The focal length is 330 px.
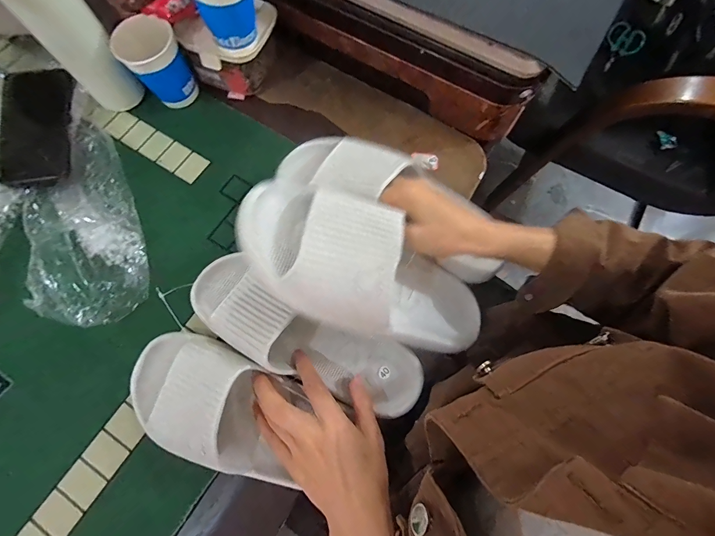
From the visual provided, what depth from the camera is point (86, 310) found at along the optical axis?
0.357 m

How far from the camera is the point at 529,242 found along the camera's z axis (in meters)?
0.312

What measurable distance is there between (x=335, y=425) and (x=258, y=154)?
34.1 centimetres

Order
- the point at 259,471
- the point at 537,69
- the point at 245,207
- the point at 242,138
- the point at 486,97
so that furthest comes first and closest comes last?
the point at 242,138
the point at 486,97
the point at 537,69
the point at 259,471
the point at 245,207

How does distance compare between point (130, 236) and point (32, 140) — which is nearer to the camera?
point (130, 236)

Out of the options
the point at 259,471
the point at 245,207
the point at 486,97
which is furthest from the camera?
the point at 486,97

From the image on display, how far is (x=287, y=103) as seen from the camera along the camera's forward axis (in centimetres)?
46.6

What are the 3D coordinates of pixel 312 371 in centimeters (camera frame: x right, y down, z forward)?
(-4.3, 10.0, 32.3)

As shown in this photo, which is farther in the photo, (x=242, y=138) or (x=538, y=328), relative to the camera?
(x=242, y=138)

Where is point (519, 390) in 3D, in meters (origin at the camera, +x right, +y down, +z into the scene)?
(0.113, 0.086, 0.234)

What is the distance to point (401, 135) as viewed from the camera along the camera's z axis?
0.460m

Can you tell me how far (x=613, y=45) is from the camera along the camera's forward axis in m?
0.846

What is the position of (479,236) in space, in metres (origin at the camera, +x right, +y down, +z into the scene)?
(0.112, -0.028, 0.309)

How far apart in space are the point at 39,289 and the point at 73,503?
0.211m

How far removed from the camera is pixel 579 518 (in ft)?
0.518

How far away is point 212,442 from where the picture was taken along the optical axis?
283 millimetres

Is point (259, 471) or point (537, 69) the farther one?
point (537, 69)

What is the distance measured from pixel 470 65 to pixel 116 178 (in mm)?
429

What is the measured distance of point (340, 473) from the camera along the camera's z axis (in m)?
0.277

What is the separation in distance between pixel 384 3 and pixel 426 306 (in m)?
0.348

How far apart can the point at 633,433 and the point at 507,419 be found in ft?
0.211

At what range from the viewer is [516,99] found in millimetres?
393

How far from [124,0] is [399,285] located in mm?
464
